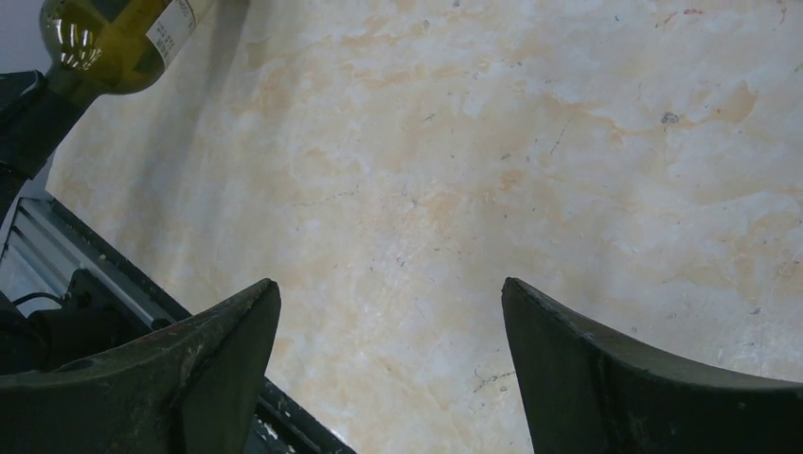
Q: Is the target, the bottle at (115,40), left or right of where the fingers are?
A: Easy: left.
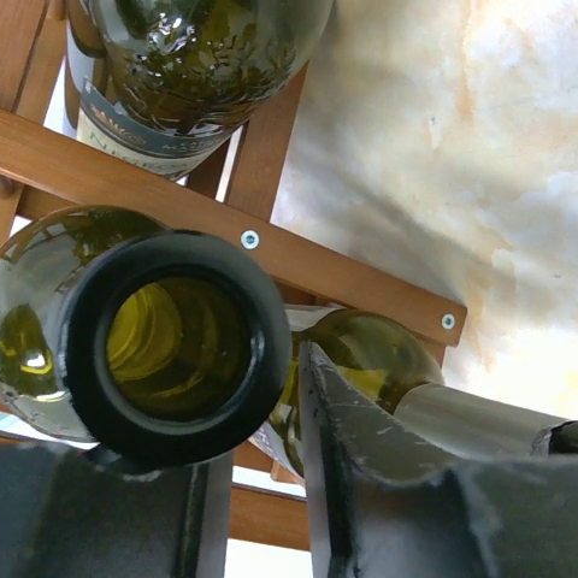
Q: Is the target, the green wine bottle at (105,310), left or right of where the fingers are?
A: Easy: left.
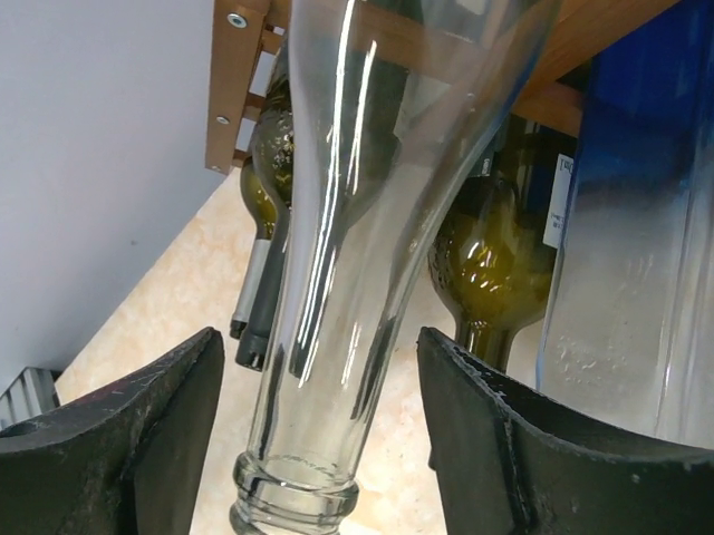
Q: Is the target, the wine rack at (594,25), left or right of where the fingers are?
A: Easy: right.
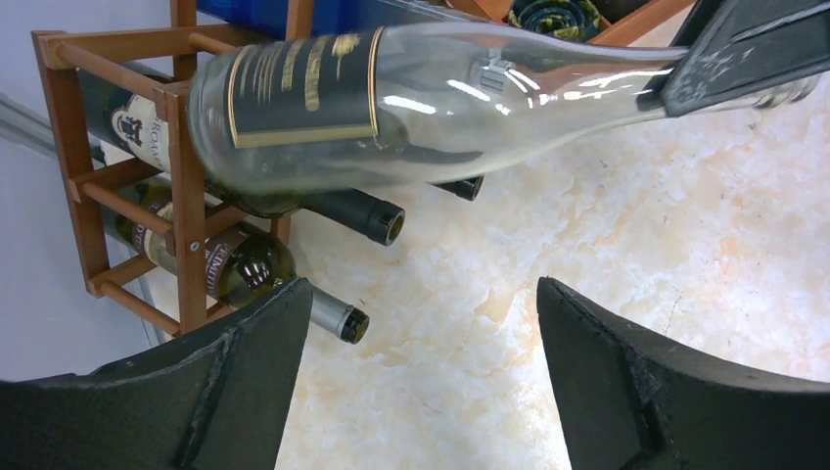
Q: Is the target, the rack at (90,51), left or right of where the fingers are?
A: Easy: left.
